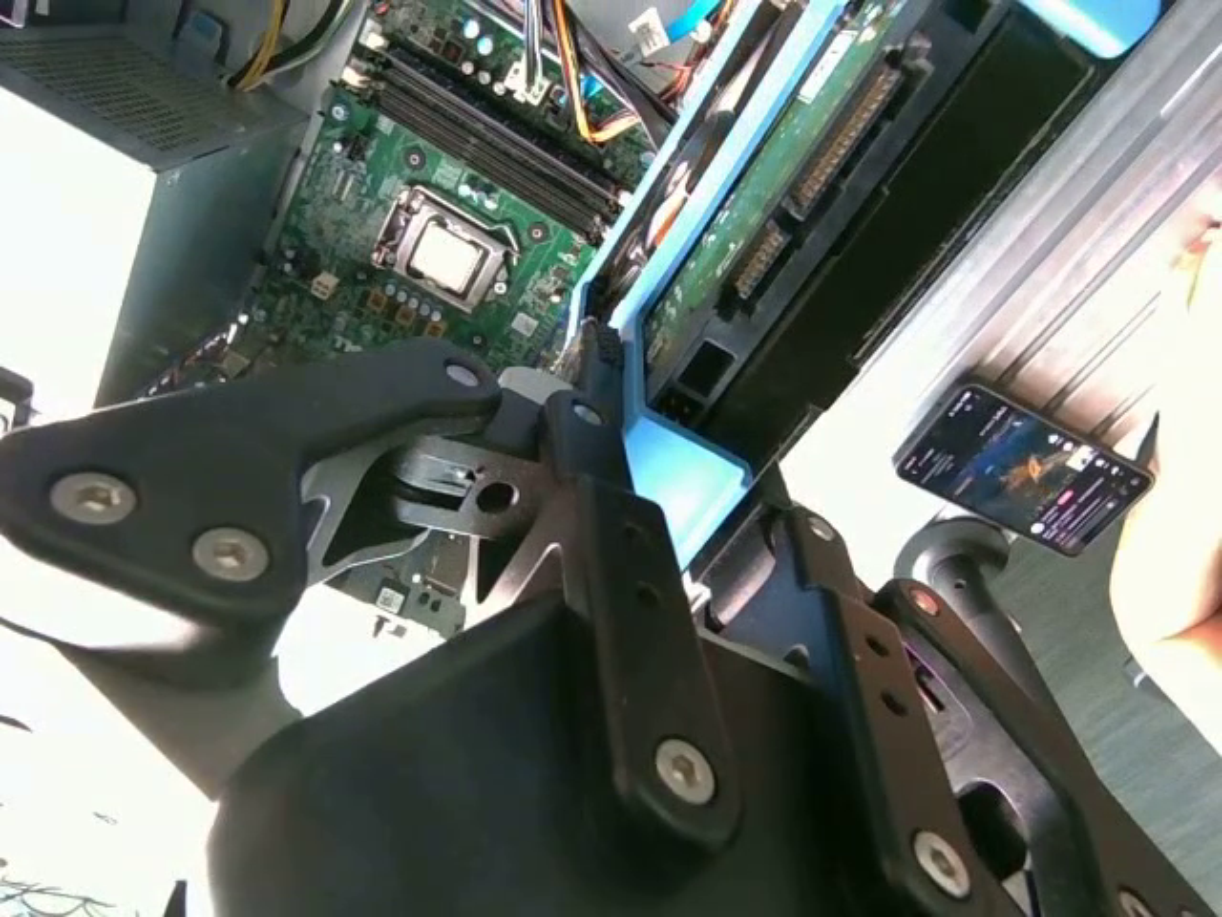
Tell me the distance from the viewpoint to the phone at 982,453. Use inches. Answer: 19.1 in
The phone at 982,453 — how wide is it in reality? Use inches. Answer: 3.1 in
